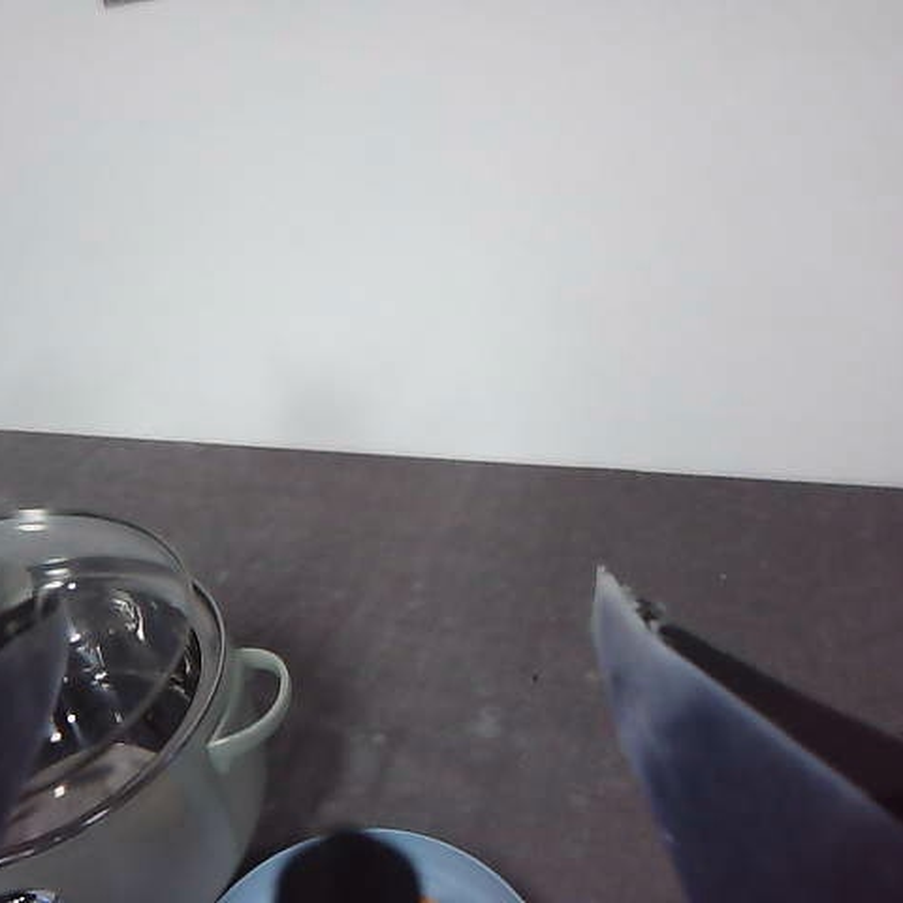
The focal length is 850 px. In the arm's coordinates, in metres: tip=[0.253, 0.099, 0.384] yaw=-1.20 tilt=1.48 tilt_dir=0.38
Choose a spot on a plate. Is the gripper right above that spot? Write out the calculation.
Plate: at (452, 875)
Where the gripper would land: below the image
Error right in the image ≈ 0.032 m
Error up in the image ≈ 0.203 m
Image right, in the arm's axes = (cos(yaw), sin(yaw)) = (cos(-1.20), sin(-1.20)) = (0.362, -0.932)
Image up, in the arm's axes = (-sin(yaw), cos(yaw)) = (0.932, 0.362)
Move = error right × image right + error up × image up = 0.032 × (0.362, -0.932) + 0.203 × (0.932, 0.362) = (0.201, 0.044) m
Target = tip + move = (0.253, 0.099) + (0.201, 0.044) = (0.454, 0.143) m
Length of the move = √(0.201² + 0.044²) = 0.206 m
Lined up (within 0.02 m)? 0.206 ≥ 0.02, so no
